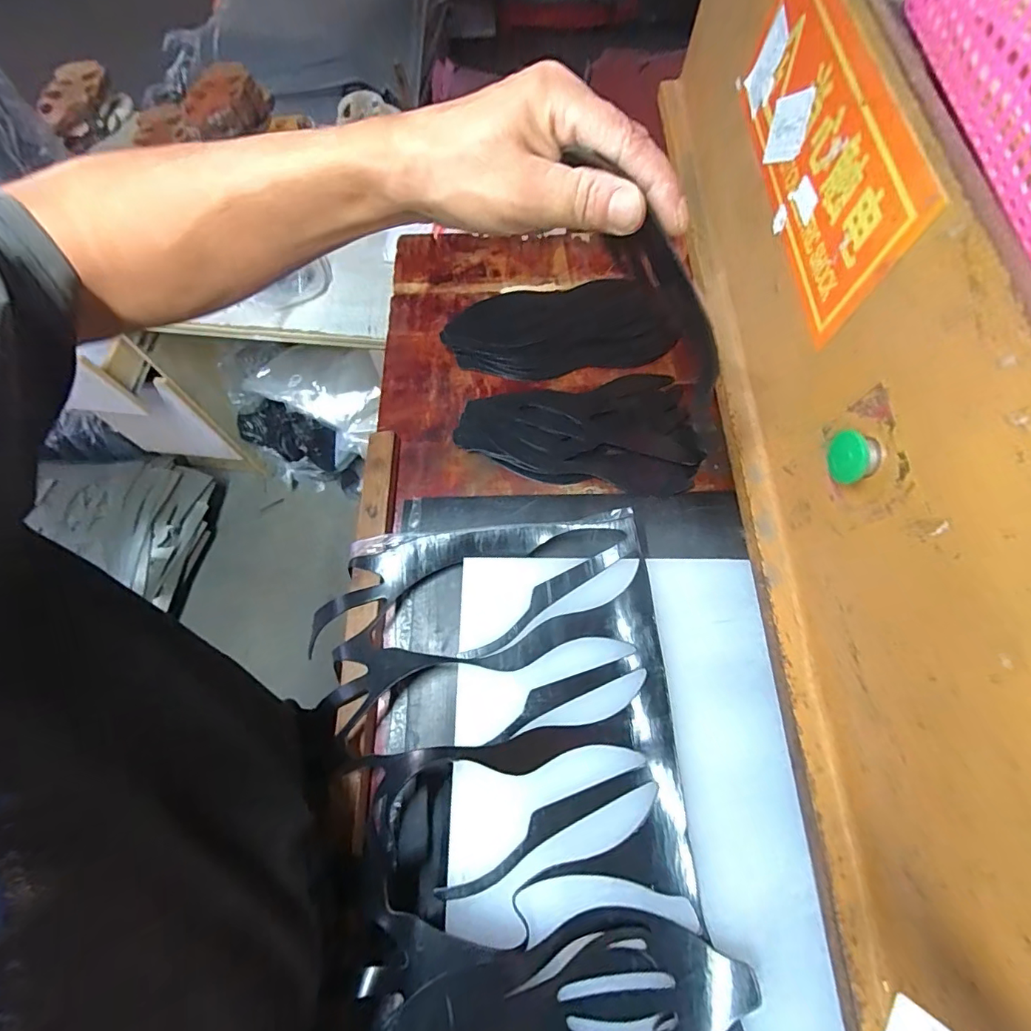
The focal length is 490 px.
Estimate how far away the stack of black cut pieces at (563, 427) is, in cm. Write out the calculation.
Edge pixels: (452, 435), (698, 435)
Real span ≈ 31.1 cm
Span in the image = 698 − 452 = 246 px
Distance from the camera = focal length × real span ÷ span in the image = 490 × 31.1 ÷ 246 = 61.9 cm
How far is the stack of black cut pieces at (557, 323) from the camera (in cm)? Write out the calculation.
Edge pixels: (445, 346), (665, 317)
Real span ≈ 30.7 cm
Span in the image = √((665 − 445)² + (346 − 317)²) = 222 px
Distance from the camera = focal length × real span ÷ span in the image = 490 × 30.7 ÷ 222 = 67.8 cm
